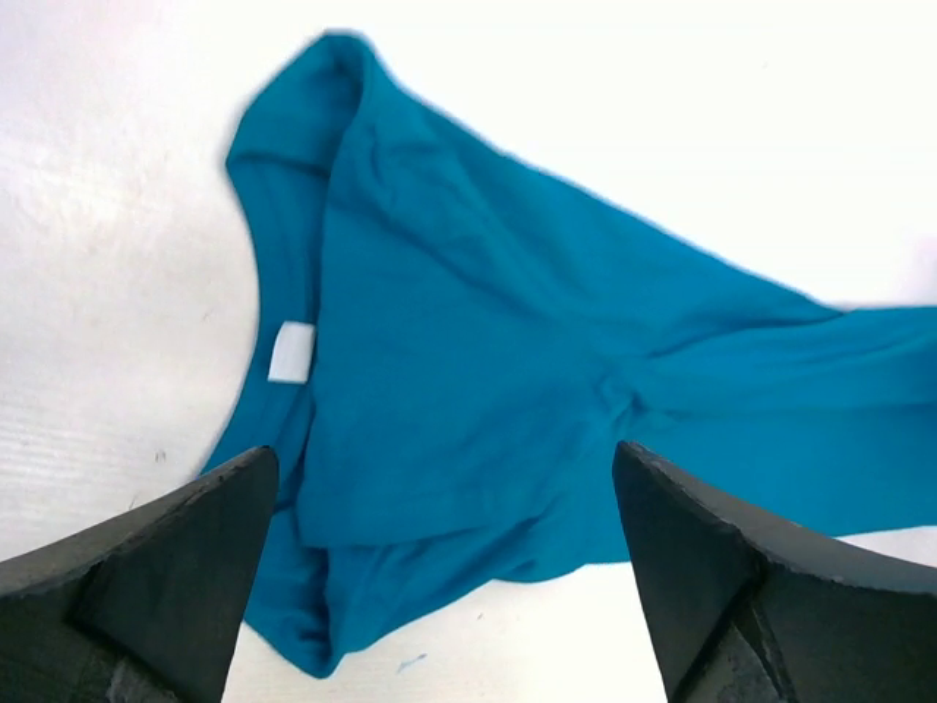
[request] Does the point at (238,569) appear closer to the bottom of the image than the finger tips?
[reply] Yes
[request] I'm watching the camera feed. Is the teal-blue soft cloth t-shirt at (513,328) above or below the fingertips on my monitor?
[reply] Above
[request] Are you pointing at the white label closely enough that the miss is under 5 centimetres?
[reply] No
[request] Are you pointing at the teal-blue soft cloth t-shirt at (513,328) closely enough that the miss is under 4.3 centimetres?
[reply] No
